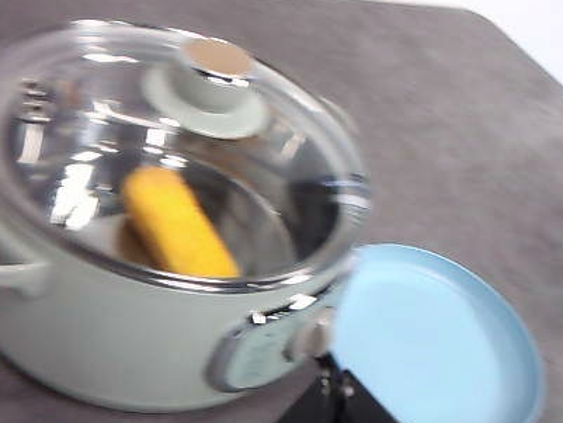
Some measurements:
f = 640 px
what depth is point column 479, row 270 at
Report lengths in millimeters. 620 mm
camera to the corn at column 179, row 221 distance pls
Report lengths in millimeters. 424 mm
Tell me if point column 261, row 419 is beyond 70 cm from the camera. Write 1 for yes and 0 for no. 0
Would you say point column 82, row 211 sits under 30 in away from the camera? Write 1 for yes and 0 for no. 1
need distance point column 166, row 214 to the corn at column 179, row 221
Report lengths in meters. 0.011 m
